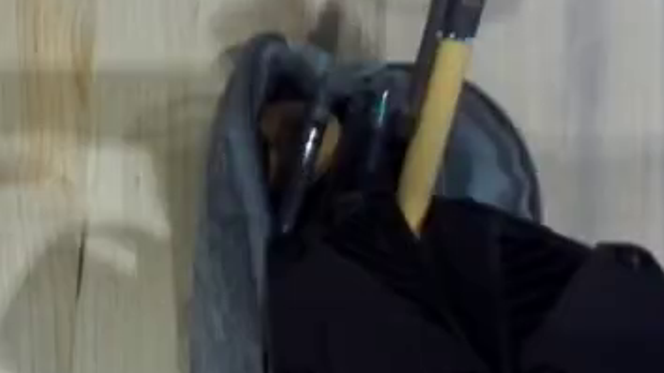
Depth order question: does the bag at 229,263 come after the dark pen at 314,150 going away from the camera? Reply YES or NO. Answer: NO
